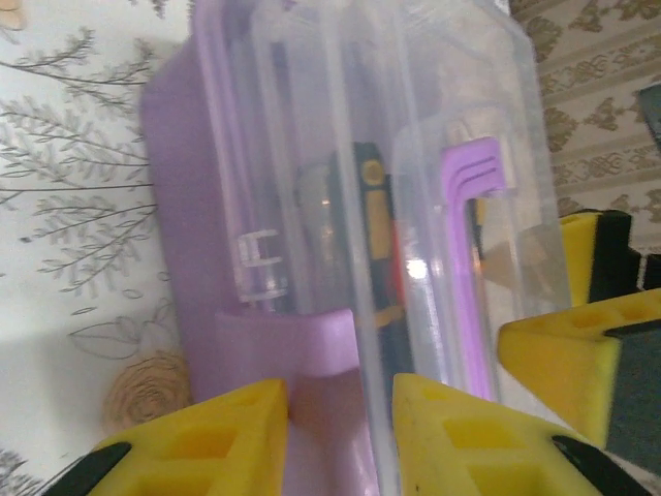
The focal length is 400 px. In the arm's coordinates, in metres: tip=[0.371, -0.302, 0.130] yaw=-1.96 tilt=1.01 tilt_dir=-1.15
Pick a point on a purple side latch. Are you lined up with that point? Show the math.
Purple side latch: at (300, 341)
Where the gripper would land if lowered straight down: (338, 395)
Error right in the image ≈ -0.006 m
Error up in the image ≈ 0.013 m
Image right, in the arm's axes = (cos(yaw), sin(yaw)) = (cos(-1.96), sin(-1.96)) = (-0.379, -0.925)
Image up, in the arm's axes = (-sin(yaw), cos(yaw)) = (0.925, -0.379)
Move = error right · image right + error up · image up = -0.006 · (-0.379, -0.925) + 0.013 · (0.925, -0.379) = (0.014, 0.001) m
New position = tip + move = (0.371, -0.302) + (0.014, 0.001) = (0.385, -0.301) m
Distance to move = √(0.014² + 0.001²) = 0.014 m
Lined up (within 0.02 m)? 0.014 < 0.02, so yes
